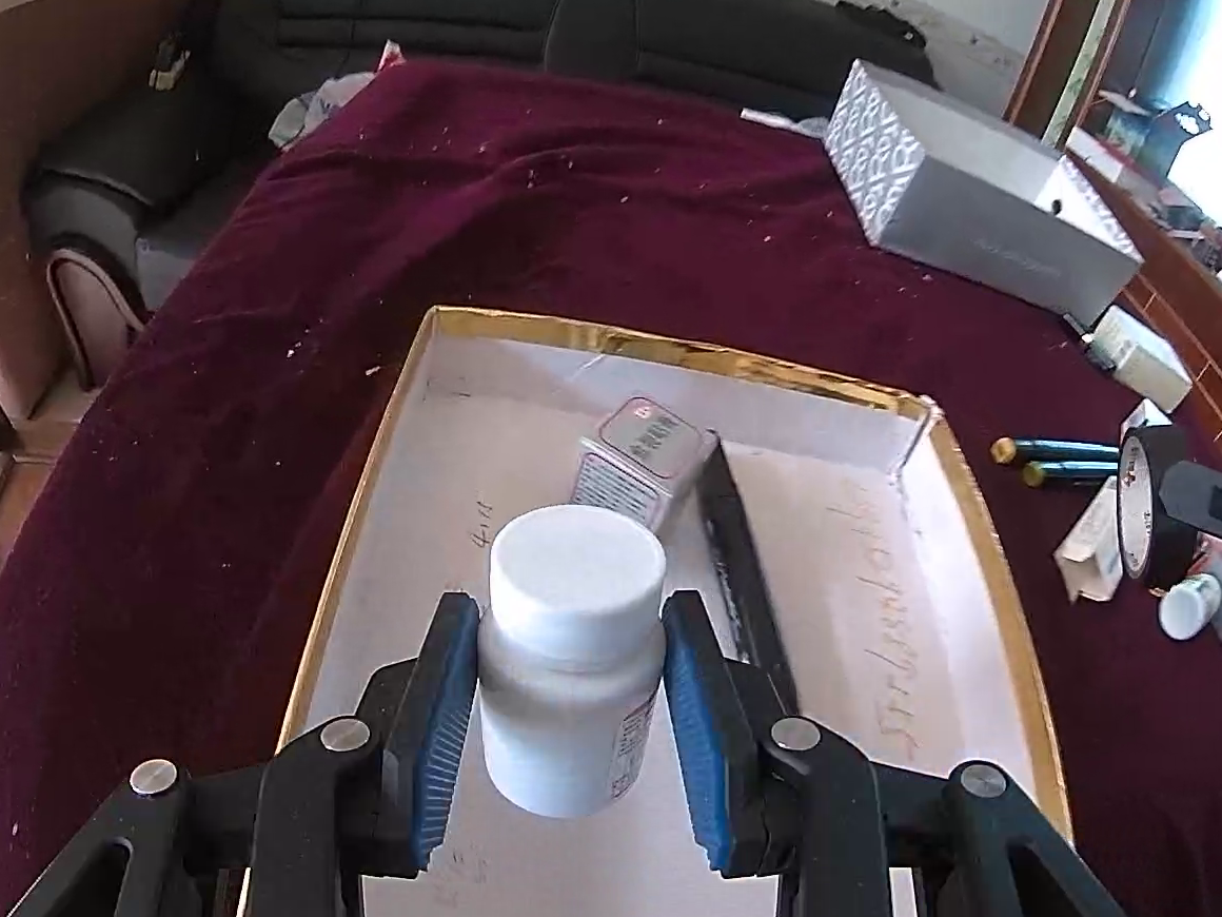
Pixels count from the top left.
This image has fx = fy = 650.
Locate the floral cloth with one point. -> Not visible
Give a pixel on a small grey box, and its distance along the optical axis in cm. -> <641, 460>, 19.0 centimeters
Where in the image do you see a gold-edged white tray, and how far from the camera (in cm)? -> <983, 539>, 20.4 centimeters
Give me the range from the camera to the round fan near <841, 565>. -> Not in the image
